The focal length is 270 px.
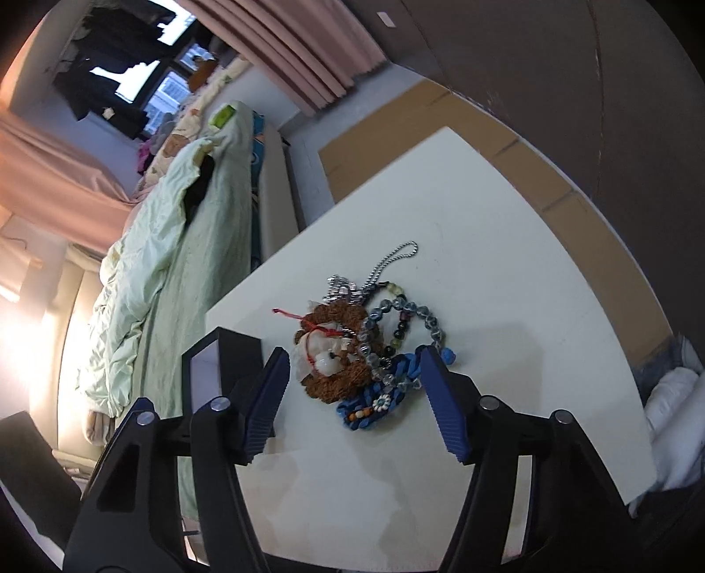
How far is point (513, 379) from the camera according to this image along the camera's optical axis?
0.146 m

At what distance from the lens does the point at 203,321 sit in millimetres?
428

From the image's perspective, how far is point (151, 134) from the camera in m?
1.876

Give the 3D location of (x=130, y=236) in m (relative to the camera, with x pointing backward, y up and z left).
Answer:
(-0.996, 0.224, 1.110)

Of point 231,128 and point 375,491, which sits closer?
point 375,491

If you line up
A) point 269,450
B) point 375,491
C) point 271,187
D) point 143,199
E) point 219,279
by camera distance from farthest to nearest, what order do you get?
point 143,199, point 271,187, point 219,279, point 269,450, point 375,491

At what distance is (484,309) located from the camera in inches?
6.88

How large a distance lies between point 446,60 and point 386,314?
1026 millimetres

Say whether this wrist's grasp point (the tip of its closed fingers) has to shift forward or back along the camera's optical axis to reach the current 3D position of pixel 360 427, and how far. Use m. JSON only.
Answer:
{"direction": "forward", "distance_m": 0.045}

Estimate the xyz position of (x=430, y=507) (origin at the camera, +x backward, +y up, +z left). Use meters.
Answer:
(-0.138, -0.163, -0.055)

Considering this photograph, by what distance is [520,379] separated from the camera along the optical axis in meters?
0.143

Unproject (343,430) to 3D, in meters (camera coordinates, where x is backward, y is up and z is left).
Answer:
(-0.204, -0.125, 0.008)

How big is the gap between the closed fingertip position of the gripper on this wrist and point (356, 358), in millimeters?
69

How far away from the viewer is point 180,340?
452mm

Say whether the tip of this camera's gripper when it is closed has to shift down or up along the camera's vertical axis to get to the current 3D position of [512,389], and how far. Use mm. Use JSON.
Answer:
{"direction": "down", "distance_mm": 33}

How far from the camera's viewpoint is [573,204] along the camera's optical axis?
51.5 cm

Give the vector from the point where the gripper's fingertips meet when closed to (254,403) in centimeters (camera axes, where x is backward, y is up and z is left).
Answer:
(5.3, -0.2, 3.3)

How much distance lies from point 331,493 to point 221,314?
30.2cm

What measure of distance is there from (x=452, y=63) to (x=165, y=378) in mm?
1275

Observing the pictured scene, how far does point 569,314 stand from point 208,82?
2337 mm

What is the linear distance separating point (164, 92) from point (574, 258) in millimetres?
3125

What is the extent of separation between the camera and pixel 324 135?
1330 mm

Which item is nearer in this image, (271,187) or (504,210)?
(504,210)

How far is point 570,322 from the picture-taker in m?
0.133

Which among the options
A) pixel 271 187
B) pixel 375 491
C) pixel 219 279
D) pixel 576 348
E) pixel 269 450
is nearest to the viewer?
pixel 576 348

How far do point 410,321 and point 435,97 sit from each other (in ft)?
3.822

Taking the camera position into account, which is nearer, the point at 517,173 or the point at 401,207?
the point at 401,207
